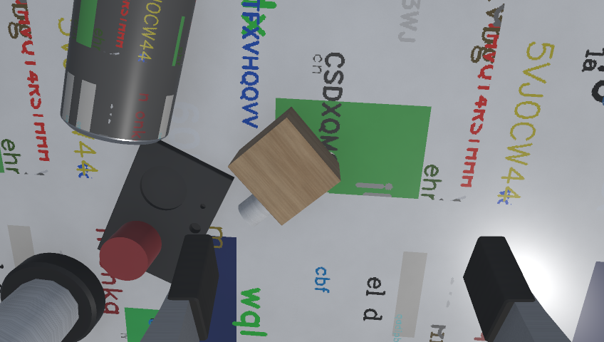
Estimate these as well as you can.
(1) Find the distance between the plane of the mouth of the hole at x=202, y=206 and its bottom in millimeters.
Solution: 4 mm
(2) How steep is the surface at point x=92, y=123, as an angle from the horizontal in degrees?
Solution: 1 degree
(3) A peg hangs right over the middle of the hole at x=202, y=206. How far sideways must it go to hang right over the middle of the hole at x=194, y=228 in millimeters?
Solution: 22 mm
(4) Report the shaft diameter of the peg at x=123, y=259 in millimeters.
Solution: 40 mm
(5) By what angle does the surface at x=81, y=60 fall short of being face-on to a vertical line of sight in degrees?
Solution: 23 degrees
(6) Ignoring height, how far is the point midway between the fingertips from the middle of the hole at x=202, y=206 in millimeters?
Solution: 133 mm
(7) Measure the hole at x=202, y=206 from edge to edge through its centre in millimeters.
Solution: 5 mm
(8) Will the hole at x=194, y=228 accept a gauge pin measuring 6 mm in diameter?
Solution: Yes
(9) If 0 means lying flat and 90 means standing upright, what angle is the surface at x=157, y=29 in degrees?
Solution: 46 degrees
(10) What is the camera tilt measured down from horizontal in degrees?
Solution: 71 degrees
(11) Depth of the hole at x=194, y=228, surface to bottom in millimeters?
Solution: 7 mm
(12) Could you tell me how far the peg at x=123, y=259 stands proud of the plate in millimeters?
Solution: 31 mm
